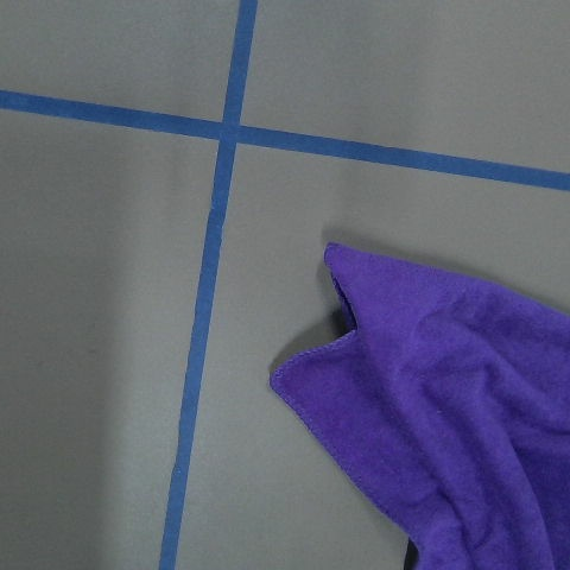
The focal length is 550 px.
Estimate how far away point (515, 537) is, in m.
0.334
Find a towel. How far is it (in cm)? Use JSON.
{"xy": [448, 403], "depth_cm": 32.3}
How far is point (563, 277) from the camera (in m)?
0.329
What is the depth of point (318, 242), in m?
0.323
